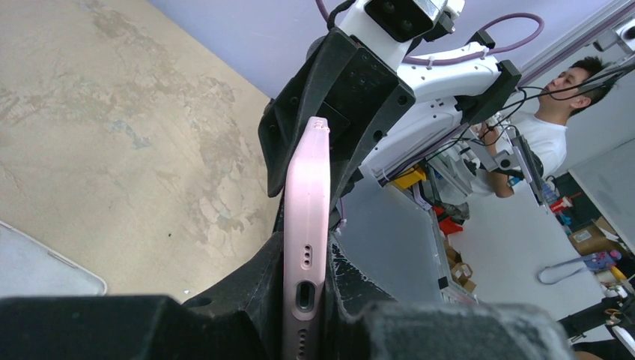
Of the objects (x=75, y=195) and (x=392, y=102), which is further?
(x=75, y=195)

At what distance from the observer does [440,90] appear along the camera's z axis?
432 millimetres

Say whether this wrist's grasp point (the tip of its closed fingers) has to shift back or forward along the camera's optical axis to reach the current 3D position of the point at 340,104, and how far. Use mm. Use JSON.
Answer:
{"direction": "forward", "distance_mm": 107}

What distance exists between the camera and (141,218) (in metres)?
0.407

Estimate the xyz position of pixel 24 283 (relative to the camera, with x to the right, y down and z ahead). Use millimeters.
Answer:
(-277, 93, 296)

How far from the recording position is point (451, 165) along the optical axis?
4.845ft

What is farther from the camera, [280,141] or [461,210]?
[461,210]

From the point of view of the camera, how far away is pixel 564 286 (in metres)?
2.254

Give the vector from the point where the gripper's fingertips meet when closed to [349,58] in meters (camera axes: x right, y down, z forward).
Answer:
(0.027, -0.113, 0.079)

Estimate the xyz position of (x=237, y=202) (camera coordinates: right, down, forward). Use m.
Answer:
(-0.142, 0.032, 0.535)

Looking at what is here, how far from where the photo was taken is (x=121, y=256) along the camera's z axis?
36.7 centimetres

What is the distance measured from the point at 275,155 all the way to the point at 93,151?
1.017 feet

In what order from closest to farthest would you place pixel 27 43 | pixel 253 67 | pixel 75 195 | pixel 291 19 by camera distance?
pixel 75 195, pixel 27 43, pixel 291 19, pixel 253 67

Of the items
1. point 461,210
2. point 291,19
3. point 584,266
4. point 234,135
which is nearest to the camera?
point 234,135

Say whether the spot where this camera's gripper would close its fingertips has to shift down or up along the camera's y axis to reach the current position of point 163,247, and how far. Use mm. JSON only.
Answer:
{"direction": "down", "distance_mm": 57}

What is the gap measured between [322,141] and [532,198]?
10.174ft

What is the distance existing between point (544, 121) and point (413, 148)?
1.013 m

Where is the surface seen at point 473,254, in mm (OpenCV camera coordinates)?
(1303, 615, 2758)

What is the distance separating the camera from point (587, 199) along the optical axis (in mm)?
2496

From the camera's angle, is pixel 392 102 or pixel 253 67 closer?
pixel 392 102

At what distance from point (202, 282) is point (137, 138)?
230mm

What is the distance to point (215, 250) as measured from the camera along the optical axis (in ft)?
1.500

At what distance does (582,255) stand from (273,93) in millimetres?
2612

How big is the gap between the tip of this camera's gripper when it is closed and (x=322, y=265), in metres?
0.060

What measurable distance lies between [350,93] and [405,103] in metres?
0.043

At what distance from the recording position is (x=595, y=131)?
251.7 cm

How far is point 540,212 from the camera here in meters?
2.579
